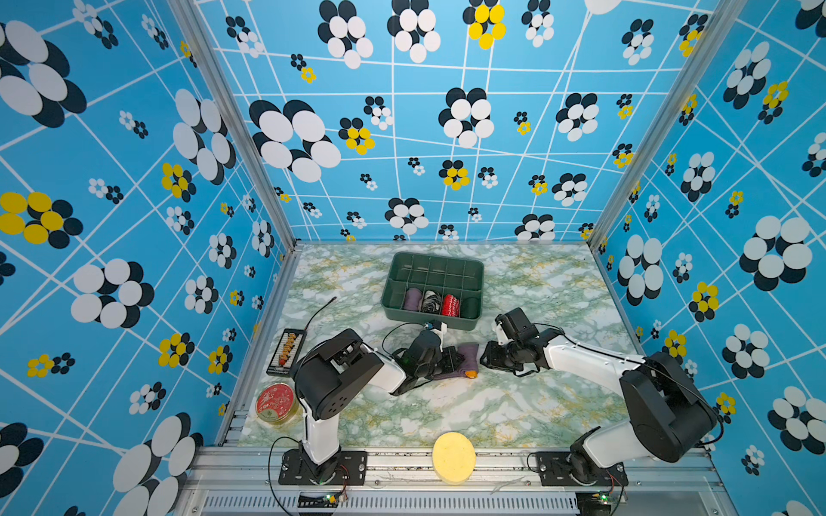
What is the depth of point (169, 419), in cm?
68.8
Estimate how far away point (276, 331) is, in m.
0.994
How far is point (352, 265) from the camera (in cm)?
115.5
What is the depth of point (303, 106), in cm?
87.5
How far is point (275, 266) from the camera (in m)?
1.175
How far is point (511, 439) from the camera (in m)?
0.795
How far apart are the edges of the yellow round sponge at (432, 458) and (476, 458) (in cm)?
10.1
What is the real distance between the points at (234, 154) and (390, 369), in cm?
77.4
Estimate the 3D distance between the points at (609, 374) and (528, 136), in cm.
71.6
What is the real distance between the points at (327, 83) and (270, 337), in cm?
75.3
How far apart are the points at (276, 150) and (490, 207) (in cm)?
72.9
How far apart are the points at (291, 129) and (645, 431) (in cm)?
106.6
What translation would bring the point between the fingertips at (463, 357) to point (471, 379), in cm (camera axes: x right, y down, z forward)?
1.8, 5.5, -2.8
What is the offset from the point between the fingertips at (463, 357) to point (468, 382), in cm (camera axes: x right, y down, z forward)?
0.9, 5.9, -3.3
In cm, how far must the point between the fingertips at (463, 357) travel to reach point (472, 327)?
11.0
